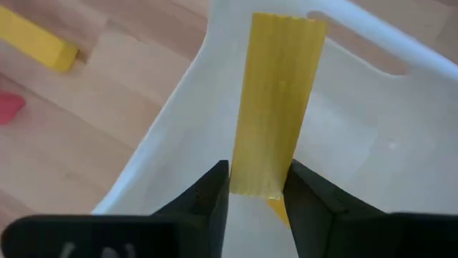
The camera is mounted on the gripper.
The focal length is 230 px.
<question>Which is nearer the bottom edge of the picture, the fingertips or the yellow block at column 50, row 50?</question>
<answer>The fingertips are nearer the bottom of the picture than the yellow block at column 50, row 50.</answer>
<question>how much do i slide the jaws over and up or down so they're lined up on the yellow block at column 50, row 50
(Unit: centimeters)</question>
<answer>Aligning the claw with the yellow block at column 50, row 50 in the tool frame takes 16.0 centimetres left and 5.0 centimetres up.</answer>
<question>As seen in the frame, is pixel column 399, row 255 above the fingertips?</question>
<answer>No.</answer>
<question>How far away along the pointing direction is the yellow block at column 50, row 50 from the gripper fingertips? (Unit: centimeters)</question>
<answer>Counting only the direction the gripper points, the yellow block at column 50, row 50 is ahead of the jaw tips by 10.3 centimetres.</answer>
